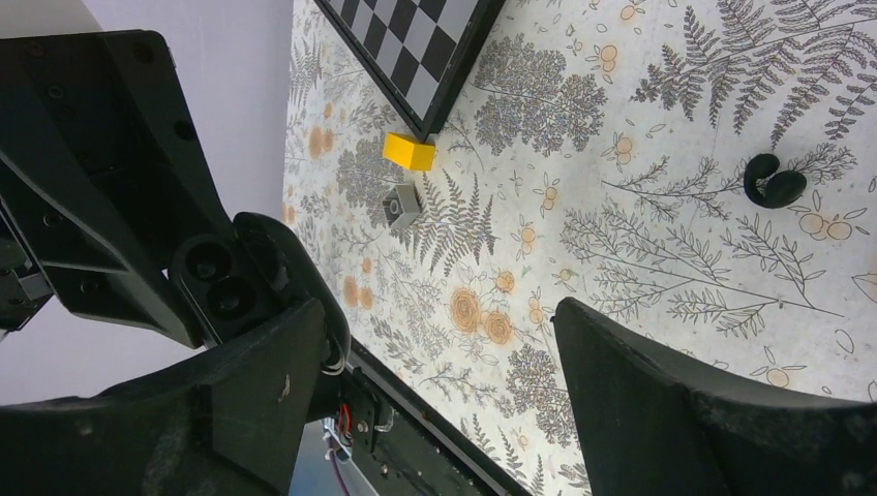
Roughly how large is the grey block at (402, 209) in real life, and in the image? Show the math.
True size ≈ 4.3 cm
Edges: (395, 185), (407, 227)
Size in the image = √((407 - 395)² + (227 - 185)²) = 44 px
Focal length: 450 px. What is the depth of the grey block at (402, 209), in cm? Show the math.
Distance = focal length · true size / size in the image = 450 · 4.3 / 44 = 44.0 cm
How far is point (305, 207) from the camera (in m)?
0.662
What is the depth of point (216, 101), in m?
0.684
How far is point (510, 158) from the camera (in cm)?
34.7
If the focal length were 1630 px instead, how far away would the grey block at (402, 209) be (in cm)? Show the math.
Distance = focal length · true size / size in the image = 1630 · 4.3 / 44 = 159.3 cm
